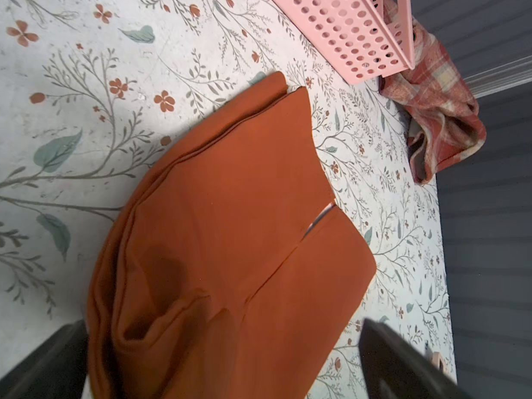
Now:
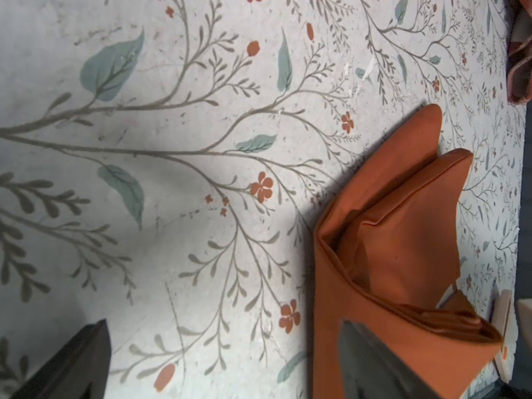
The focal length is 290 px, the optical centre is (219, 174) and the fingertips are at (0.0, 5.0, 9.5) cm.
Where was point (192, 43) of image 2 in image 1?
[117, 137]
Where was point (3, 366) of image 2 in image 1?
out of view
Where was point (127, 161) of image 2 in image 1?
[60, 212]
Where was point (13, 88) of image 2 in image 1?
out of view
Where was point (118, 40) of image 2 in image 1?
[63, 135]
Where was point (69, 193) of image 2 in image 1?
[14, 231]
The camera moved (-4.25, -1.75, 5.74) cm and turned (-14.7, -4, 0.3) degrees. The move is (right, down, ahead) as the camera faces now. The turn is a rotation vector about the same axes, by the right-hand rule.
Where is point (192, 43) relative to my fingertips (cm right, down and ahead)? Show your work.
In image 1: (117, 137)
Lens distortion: small
Corrected for the turn = (117, 137) rotated by (14.7, 4, -0.3) degrees = (133, 59)
Disparity in x = 133 - 192 = -59 px
Pixels from centre = 133 - 219 = -86 px
Depth = (focal length · move right - pixels from centre · move ahead) / disparity = (290 · (-4.25) - (-86) · 5.74) / (-59) = (-1232.5 - (-493.64)) / (-59) = -738.86 / (-59) = 12.5 cm
Right of the camera ≈ -1.2 cm
Down from the camera ≈ -5.3 cm
Offset = (right, down, depth) - fingertips = (-1.2, -5.3, 12.5) - (0.0, 5.0, 9.5) = (-1.2, -10.3, 3.0) cm
Between the fingers? no
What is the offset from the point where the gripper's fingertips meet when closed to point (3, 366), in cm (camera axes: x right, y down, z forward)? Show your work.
In image 1: out of view, so can't triangulate
Estimated depth ≈ 8.9 cm
Right of the camera ≈ -6.7 cm
Down from the camera ≈ 5.5 cm
Offset = (right, down, depth) - fingertips = (-6.7, 5.5, 8.9) - (0.0, 5.0, 9.5) = (-6.7, 0.5, -0.6) cm
Between the fingers? no
